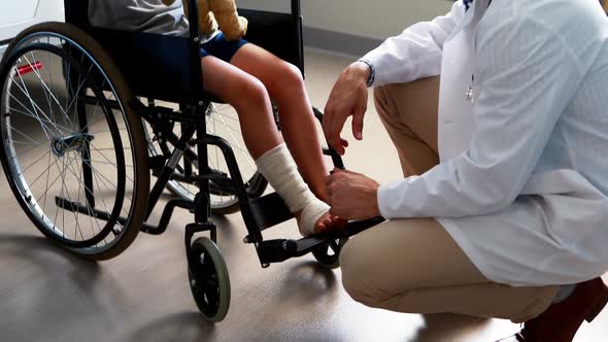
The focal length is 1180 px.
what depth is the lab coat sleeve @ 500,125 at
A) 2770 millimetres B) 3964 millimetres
A) 2770 millimetres

